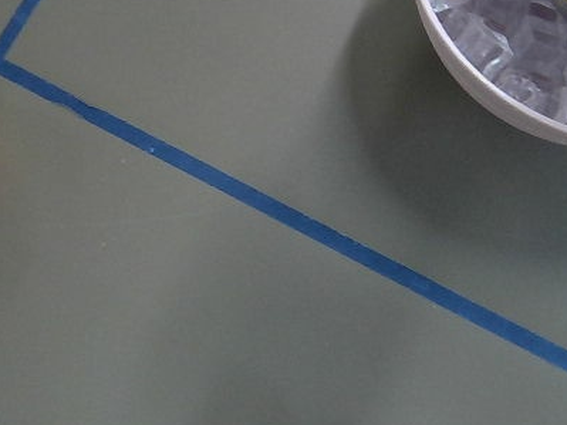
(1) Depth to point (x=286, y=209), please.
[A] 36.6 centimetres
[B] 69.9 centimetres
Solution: A
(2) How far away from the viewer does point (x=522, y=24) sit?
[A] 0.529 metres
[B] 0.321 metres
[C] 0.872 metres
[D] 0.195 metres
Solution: B
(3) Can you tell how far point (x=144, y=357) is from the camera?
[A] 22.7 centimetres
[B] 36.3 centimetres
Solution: B
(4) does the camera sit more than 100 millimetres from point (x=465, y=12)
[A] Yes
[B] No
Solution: A
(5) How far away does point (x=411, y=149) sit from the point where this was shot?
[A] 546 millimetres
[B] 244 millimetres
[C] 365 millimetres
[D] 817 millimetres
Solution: C
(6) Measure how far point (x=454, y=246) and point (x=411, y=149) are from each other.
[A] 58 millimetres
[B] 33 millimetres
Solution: A
